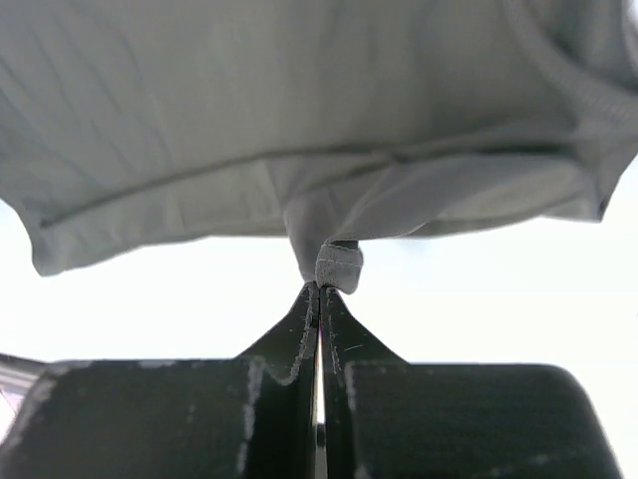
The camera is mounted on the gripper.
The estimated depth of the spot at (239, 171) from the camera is 30.4 cm.
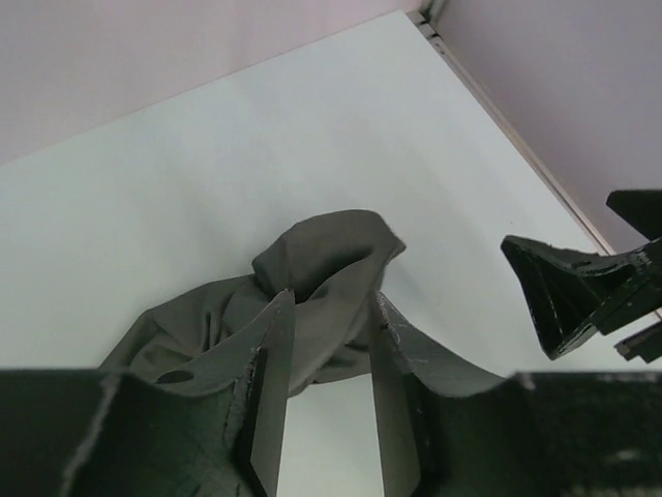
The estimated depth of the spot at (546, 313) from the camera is 23.4 cm.
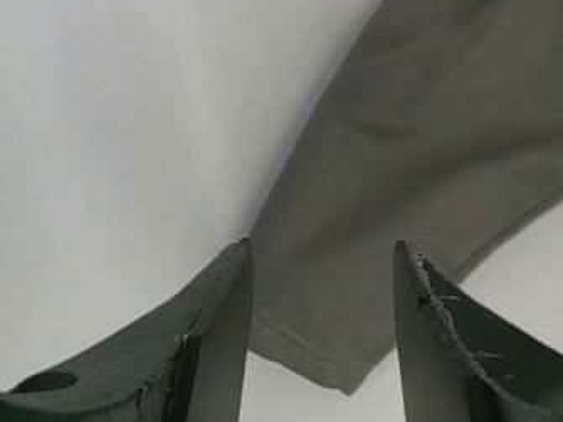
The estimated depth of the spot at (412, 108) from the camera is 34.0 cm.
